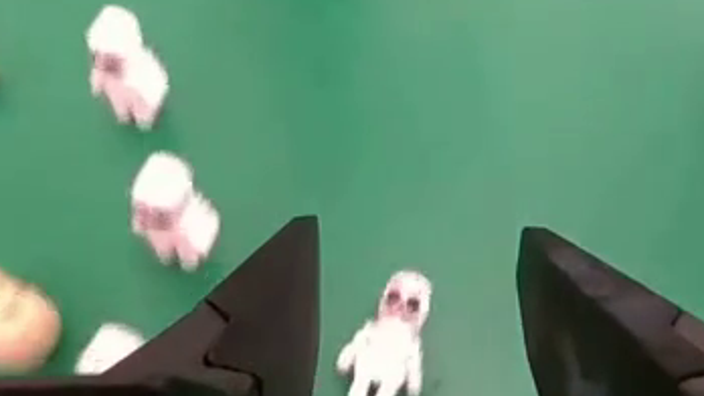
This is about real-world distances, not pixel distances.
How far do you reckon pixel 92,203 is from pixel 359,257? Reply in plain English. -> Straight line: 7.4 cm.
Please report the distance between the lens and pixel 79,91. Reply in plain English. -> Maybe 19.7 cm.
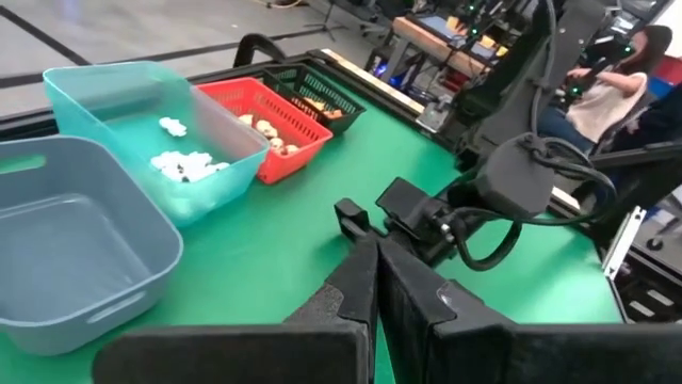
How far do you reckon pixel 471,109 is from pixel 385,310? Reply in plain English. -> Straight line: 67.5 cm.
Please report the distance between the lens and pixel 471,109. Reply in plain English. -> Maybe 68.8 cm.
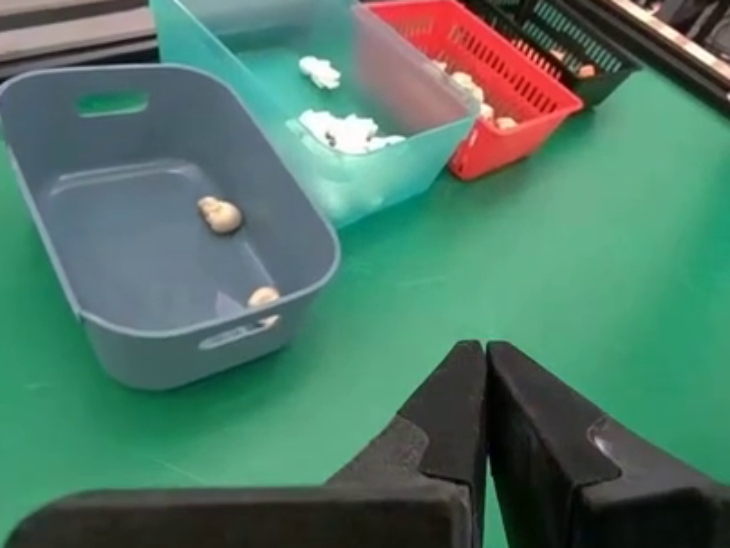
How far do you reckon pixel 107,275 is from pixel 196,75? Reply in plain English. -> Straight line: 10.9 cm.
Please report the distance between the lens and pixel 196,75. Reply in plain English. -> Maybe 30.5 cm.
